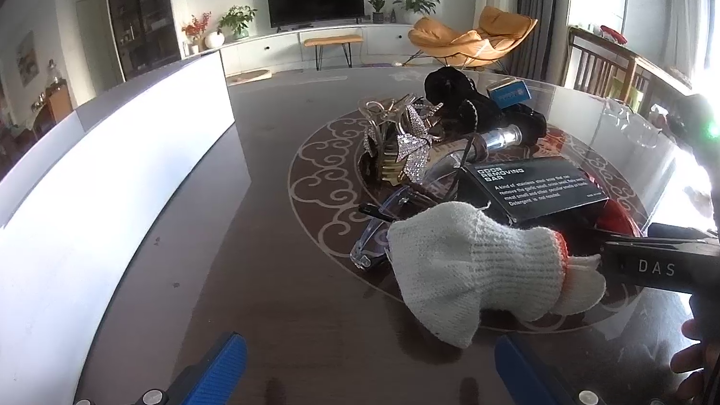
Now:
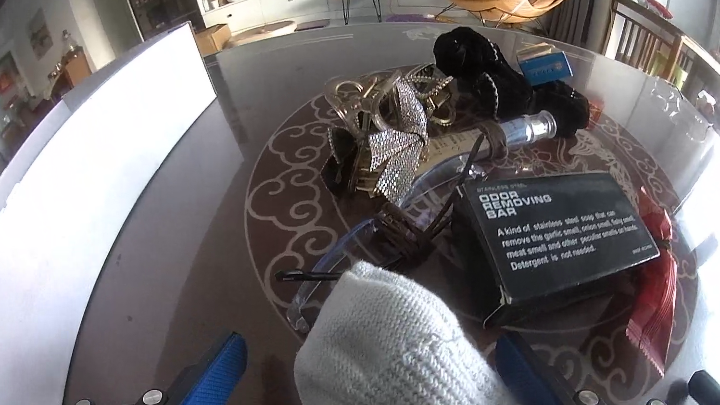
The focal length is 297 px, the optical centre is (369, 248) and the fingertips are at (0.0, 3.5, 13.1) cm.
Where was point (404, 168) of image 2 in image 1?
[420, 160]
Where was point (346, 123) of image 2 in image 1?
[375, 130]
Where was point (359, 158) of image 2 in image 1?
[381, 159]
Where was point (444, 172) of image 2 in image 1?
[445, 167]
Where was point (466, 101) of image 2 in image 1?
[451, 125]
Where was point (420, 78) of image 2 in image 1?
[416, 105]
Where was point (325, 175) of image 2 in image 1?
[360, 168]
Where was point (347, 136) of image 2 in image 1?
[373, 141]
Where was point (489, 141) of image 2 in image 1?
[474, 146]
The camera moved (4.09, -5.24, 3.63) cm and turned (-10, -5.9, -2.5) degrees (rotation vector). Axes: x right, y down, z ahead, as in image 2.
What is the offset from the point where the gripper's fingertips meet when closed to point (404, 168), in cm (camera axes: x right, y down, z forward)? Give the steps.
In image 1: (420, 160)
Lens distortion: small
Without the rotation = (420, 160) rotated by (10, 5.9, 2.5) degrees = (463, 100)
Disparity in y = 100 − 168 = -68 px
Pixels from centre = 100 − 248 = -148 px
Depth = (focal length × move down − pixels from centre × move ahead) ÷ disparity = (297 × (-5.24) − (-148) × 3.63) ÷ (-68) = (-1556.28 − (-537.24)) ÷ (-68) = -1019.04 ÷ (-68) = 15.0 cm
Right of the camera = (x − centre x) × depth ÷ focal length = (404 − 369) × 15.0 ÷ 297 = 1.8 cm
Down from the camera = (y − centre y) × depth ÷ focal length = (168 − 248) × 15.0 ÷ 297 = -4.0 cm
From the fingertips = (right, down, depth) − fingertips = (1.8, -4.0, 15.0) − (0.0, 3.5, 13.1) = (1.8, -7.5, 1.9) cm
Between the fingers? no
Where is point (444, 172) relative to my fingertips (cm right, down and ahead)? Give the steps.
In image 1: (445, 167)
Lens distortion: small
Without the rotation = (445, 167) rotated by (10, 5.9, 2.5) degrees = (490, 108)
Disparity in y = 108 − 172 = -64 px
Pixels from centre = 108 − 248 = -140 px
Depth = (focal length × move down − pixels from centre × move ahead) ÷ disparity = (297 × (-5.24) − (-140) × 3.63) ÷ (-64) = (-1556.28 − (-508.2)) ÷ (-64) = -1048.08 ÷ (-64) = 16.4 cm
Right of the camera ≈ 4.3 cm
Down from the camera ≈ -4.4 cm
From the fingertips = (right, down, depth) − fingertips = (4.3, -4.4, 16.4) − (0.0, 3.5, 13.1) = (4.3, -7.9, 3.3) cm
Between the fingers? no
